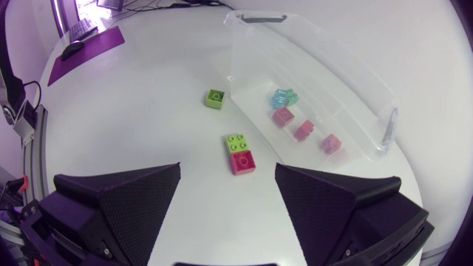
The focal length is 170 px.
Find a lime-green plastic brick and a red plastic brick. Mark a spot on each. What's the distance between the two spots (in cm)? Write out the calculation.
Lime-green plastic brick: at (237, 145), depth ≈ 27.1 cm
Red plastic brick: at (242, 162), depth ≈ 26.0 cm
Difference in the image plane ≈ 2.7 cm
Depth difference = 27.1 - 26.0 = 1.1 cm
Distance = sqrt(difference in the image plane^2 + depth difference^2) = sqrt(2.7^2 + 1.1^2) = 2.9 cm
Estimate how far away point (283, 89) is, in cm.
21.2
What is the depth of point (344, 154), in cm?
15.9
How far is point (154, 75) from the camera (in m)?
0.370
